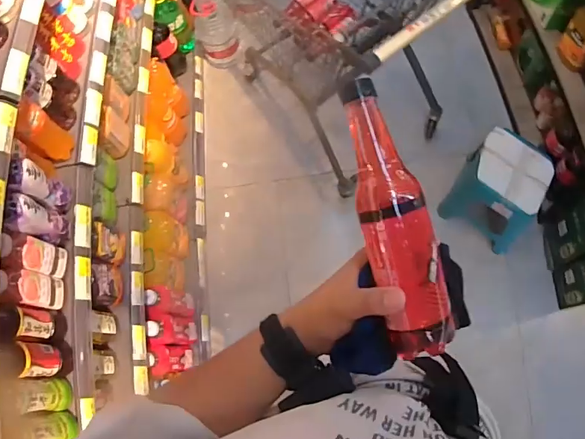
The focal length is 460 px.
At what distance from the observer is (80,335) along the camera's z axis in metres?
0.771

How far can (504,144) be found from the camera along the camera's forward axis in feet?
4.303

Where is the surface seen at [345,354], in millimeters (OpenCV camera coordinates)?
(49, 122, 402)

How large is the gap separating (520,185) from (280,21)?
0.926 m

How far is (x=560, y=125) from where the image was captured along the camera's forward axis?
135.2cm

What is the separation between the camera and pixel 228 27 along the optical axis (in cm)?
166.6

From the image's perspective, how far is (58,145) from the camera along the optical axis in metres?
0.826

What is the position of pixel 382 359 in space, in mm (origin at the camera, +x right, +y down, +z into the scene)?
(76, 117, 369)

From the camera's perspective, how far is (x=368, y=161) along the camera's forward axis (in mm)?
354

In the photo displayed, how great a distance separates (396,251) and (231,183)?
1513mm

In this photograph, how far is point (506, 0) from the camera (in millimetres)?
1590

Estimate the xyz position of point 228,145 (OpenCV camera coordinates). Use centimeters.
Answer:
(-25.2, -29.5, 180.1)

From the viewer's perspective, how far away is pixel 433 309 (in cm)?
35.1

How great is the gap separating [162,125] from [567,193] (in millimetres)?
1355

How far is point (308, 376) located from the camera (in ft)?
1.358
